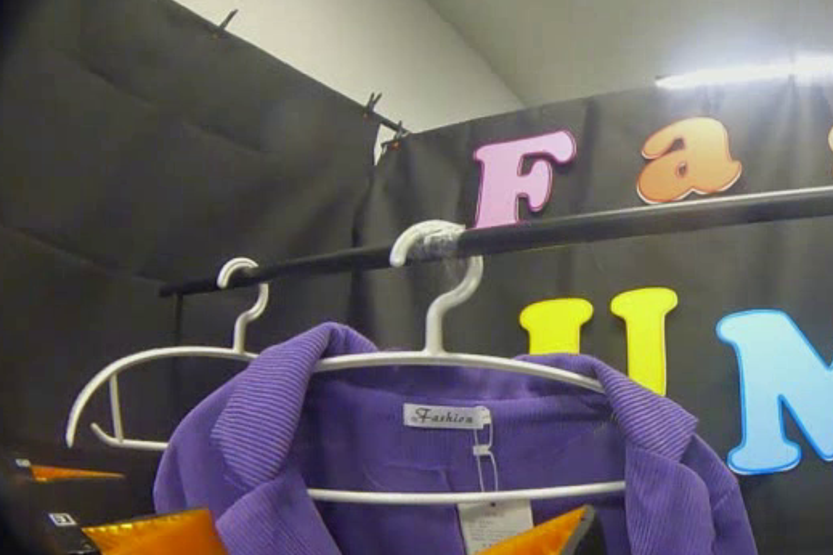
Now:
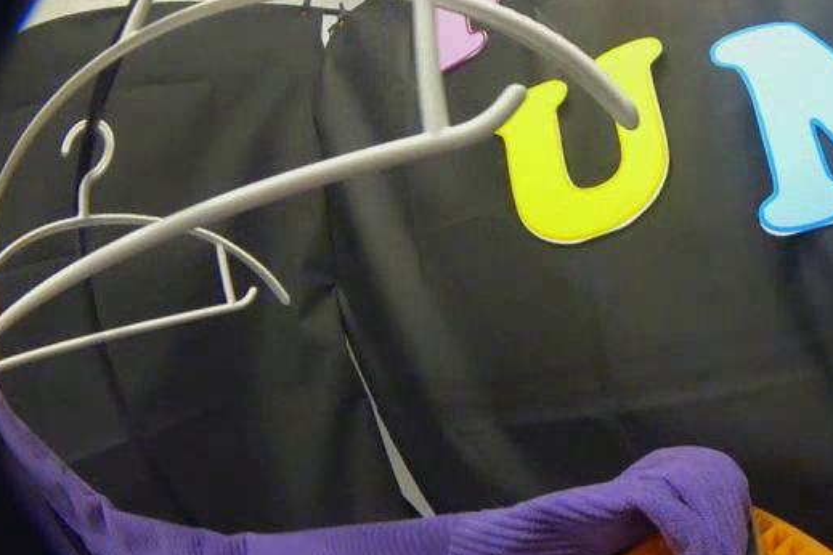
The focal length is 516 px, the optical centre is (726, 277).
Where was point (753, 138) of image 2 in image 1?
[734, 400]
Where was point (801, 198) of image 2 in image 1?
[760, 450]
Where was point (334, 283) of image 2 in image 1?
hidden
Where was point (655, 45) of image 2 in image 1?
[672, 298]
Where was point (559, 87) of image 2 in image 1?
[585, 307]
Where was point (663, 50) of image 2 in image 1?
[678, 304]
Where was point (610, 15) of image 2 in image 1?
[641, 252]
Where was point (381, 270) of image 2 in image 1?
hidden
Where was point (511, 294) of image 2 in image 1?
hidden
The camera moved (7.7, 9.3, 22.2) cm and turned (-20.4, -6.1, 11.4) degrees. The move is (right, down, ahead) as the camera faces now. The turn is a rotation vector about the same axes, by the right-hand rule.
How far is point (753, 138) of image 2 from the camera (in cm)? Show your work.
Same point in image 1: (734, 400)
Lens distortion: too large to triangulate
Depth by eye ≈ 58.5 cm
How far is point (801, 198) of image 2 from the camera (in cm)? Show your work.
Same point in image 1: (760, 450)
Lens distortion: too large to triangulate
Depth by eye ≈ 54.1 cm
